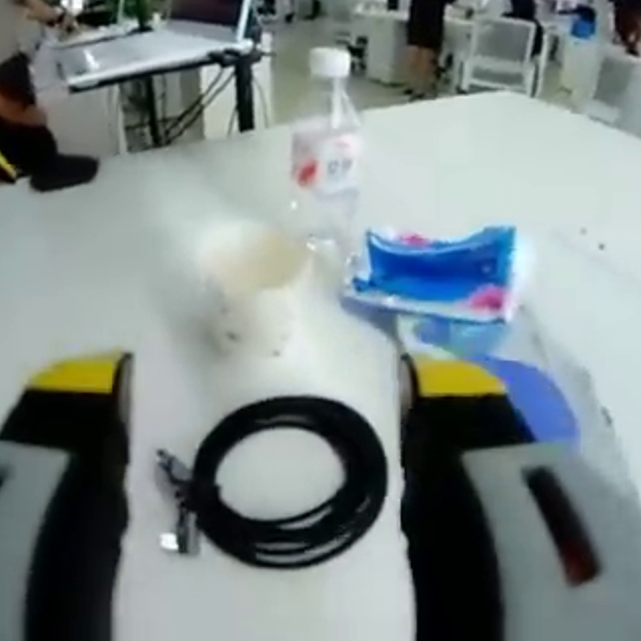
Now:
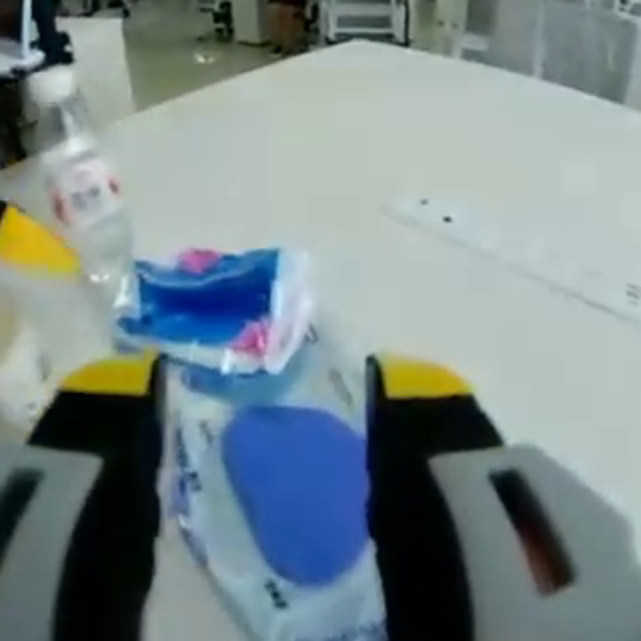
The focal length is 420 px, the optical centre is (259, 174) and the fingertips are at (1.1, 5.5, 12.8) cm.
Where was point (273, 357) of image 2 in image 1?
[508, 311]
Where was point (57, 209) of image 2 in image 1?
[303, 172]
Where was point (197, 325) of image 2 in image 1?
[424, 286]
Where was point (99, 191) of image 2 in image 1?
[350, 163]
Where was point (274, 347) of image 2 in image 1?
[508, 303]
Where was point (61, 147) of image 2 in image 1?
[326, 118]
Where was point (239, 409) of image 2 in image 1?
[463, 357]
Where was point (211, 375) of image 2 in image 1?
[441, 326]
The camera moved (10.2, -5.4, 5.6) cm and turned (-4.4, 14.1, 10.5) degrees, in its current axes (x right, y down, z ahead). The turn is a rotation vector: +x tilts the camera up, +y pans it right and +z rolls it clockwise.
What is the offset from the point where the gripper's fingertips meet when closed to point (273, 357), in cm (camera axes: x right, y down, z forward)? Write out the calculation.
In image 1: (508, 311)
Lens distortion: large, but it has little effect on this depth
Corrected for the turn = (508, 311) rotated by (4.4, -14.1, -10.5) degrees = (396, 231)
Parallax in y = 231 - 357 = -126 px
Pixels from centre = 231 - 174 = 57 px
Depth = (focal length * move down - pixels from centre * move ahead) / parallax = (420 * (-5.4) - 57 * 5.6) / (-126) = (-2268 - 319.2) / (-126) = -2587.2 / (-126) = 20.5 cm
Right of the camera ≈ 0.7 cm
Down from the camera ≈ 9.7 cm
From the fingertips = (right, down, depth) - fingertips = (0.7, 9.7, 20.5) - (1.1, 5.5, 12.8) = (-0.4, 4.2, 7.7) cm
Between the fingers? no
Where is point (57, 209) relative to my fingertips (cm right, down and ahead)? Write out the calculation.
In image 1: (303, 172)
Lens distortion: too large to triangulate
Depth ≈ 28.7 cm
Right of the camera ≈ -15.1 cm
Down from the camera ≈ 2.6 cm
From the fingertips = (right, down, depth) - fingertips = (-15.1, 2.6, 28.7) - (1.1, 5.5, 12.8) = (-16.2, -2.9, 15.9) cm
Between the fingers? no
